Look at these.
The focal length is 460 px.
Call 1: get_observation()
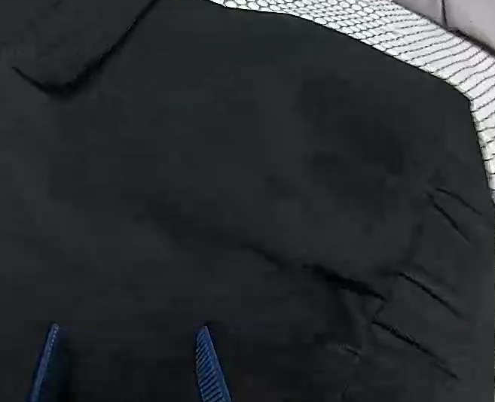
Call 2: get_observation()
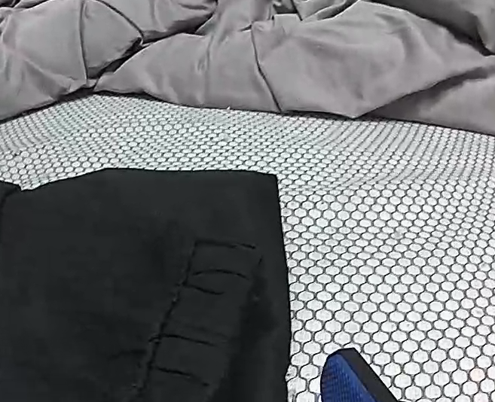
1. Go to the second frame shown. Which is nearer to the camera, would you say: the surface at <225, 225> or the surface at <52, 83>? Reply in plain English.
The closer one is the surface at <225, 225>.
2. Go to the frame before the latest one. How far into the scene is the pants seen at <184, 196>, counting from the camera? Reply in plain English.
Looks like 166 mm.
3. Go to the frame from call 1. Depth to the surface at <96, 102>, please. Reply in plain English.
That's 187 mm.
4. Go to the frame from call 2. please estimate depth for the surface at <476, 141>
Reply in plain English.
About 438 mm.
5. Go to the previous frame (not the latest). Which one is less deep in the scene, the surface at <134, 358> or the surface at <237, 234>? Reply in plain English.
The nearer one is the surface at <134, 358>.
